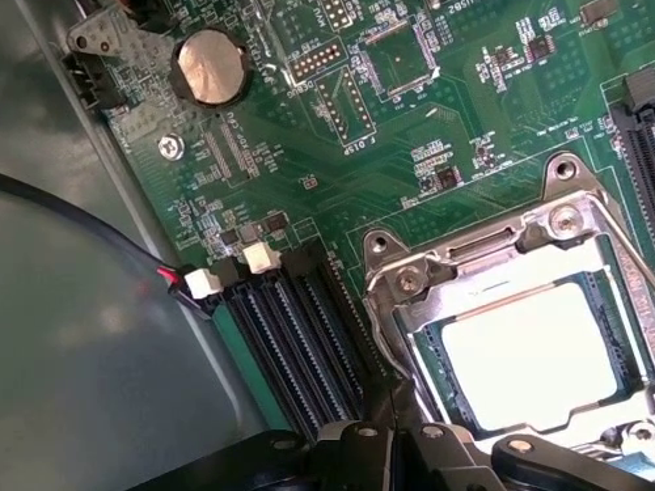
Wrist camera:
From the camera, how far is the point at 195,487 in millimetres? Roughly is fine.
88 mm

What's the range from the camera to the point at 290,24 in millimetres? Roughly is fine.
147 mm

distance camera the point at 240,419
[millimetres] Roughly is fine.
175 mm

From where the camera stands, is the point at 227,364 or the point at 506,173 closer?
the point at 506,173

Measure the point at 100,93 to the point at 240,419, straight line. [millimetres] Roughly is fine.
113 mm

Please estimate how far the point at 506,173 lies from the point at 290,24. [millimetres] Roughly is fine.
74 mm

